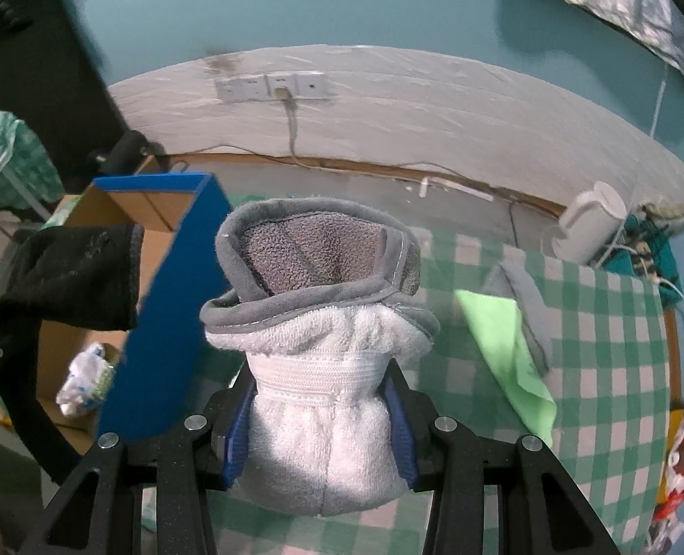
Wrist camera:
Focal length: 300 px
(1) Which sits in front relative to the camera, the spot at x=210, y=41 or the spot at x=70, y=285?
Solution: the spot at x=70, y=285
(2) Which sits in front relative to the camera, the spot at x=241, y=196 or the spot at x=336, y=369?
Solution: the spot at x=336, y=369
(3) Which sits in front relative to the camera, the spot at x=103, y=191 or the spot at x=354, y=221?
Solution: the spot at x=354, y=221
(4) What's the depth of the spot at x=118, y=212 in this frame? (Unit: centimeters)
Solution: 34.9 centimeters
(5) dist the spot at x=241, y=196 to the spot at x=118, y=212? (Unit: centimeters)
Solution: 19.5 centimeters
